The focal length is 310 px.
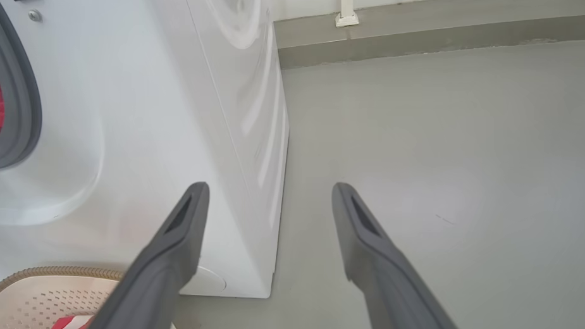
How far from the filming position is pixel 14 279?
1.344 ft

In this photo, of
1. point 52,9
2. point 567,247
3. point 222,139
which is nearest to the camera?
point 52,9

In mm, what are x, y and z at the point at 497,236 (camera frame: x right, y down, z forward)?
(350, 123, 557)

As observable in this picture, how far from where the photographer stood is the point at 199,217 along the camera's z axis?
9.3cm

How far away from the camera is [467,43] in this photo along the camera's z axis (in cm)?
103.3

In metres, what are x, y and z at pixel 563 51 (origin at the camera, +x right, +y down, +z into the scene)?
(0.806, -0.336, 0.968)

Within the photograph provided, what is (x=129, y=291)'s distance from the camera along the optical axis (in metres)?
0.063

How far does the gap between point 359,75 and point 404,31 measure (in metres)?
0.205

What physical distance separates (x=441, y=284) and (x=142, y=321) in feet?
1.777

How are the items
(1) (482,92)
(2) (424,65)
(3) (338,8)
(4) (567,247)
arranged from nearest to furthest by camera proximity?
(4) (567,247)
(1) (482,92)
(2) (424,65)
(3) (338,8)

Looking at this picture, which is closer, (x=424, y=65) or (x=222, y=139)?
(x=222, y=139)

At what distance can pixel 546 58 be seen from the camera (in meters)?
0.954

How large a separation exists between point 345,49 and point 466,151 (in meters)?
0.540

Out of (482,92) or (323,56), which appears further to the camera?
(323,56)

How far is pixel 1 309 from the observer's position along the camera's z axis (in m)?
0.403

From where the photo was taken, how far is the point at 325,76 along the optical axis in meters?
1.045

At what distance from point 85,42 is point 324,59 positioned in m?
0.961

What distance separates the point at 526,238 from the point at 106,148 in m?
0.646

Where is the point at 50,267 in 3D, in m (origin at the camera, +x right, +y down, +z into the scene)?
(-0.351, 0.151, 0.407)

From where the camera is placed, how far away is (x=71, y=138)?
0.292m

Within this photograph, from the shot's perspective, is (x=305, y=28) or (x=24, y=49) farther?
(x=305, y=28)

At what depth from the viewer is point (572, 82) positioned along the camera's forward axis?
2.792ft

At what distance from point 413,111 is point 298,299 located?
1.912 feet
